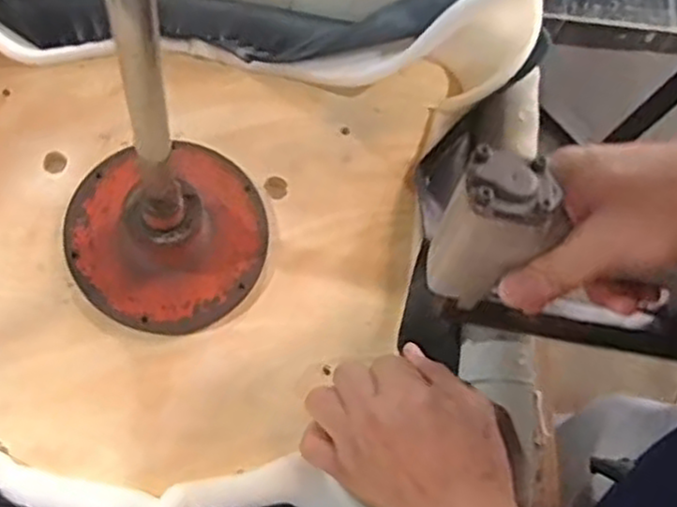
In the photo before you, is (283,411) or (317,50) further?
(317,50)

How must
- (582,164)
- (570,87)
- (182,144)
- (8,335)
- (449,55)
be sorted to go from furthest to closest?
(570,87) → (449,55) → (182,144) → (8,335) → (582,164)

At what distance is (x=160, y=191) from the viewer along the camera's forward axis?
440 mm

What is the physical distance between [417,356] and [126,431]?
206mm

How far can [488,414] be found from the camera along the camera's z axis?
471 millimetres

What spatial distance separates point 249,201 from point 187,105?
0.312ft

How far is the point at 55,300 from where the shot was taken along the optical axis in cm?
49.3

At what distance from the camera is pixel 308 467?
1.553ft

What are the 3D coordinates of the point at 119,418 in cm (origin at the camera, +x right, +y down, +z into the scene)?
(-15.0, 11.3, 47.6)

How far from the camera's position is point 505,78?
579mm

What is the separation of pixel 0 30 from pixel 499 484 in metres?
0.48

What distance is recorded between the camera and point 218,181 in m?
0.54

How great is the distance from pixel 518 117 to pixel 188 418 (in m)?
0.34

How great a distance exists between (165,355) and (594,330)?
0.932ft

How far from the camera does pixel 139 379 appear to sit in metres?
0.49

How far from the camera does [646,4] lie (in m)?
1.12

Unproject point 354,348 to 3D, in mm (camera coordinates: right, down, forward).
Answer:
(10, 69, 528)

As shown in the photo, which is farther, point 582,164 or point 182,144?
point 182,144

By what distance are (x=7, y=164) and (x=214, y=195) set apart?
0.16m

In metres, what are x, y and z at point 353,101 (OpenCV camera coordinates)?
(0.008, -0.120, 0.594)

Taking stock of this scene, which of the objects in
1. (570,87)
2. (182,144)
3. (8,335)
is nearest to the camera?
(8,335)

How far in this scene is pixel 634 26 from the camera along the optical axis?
3.620 feet

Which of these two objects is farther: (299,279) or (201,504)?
(299,279)
